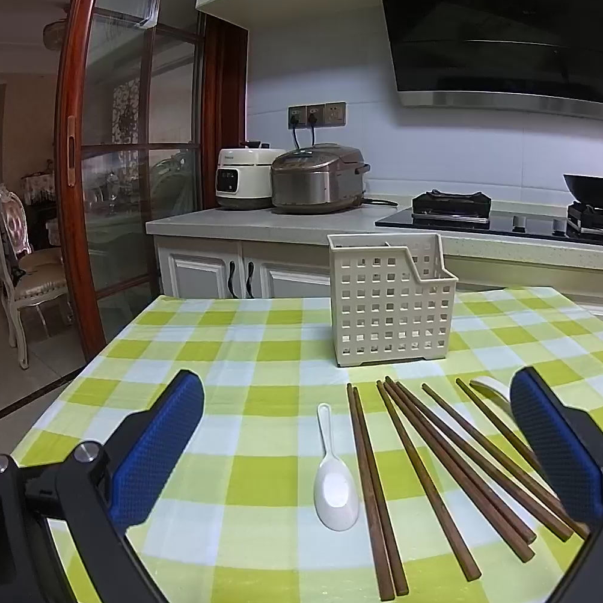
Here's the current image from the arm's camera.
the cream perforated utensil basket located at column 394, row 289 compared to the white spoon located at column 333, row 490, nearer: white spoon
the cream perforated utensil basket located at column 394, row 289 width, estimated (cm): 14.5
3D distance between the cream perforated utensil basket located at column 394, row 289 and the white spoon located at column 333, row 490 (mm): 236
